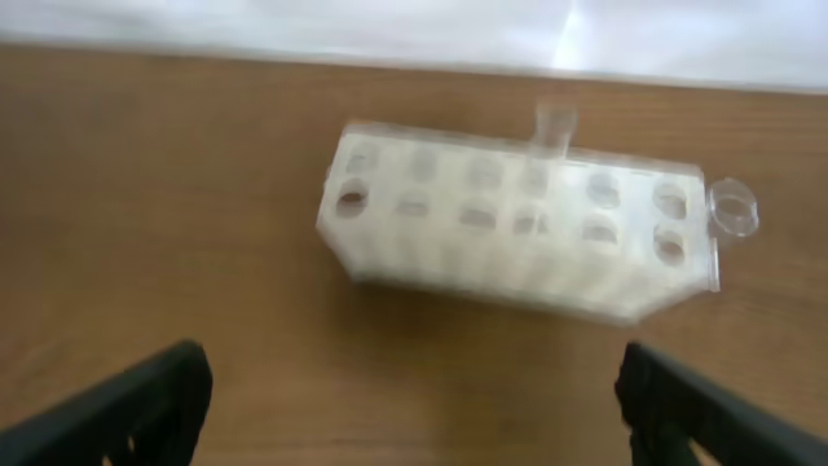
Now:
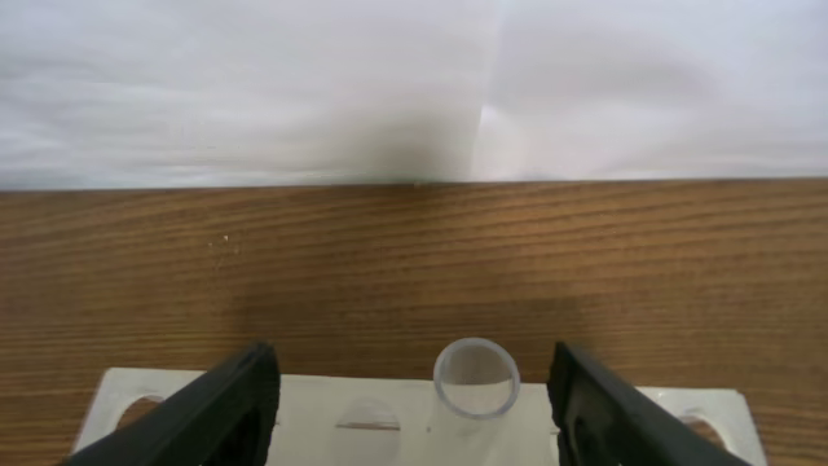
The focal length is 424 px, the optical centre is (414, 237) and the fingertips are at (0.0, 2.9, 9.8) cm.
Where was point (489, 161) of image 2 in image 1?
[569, 57]
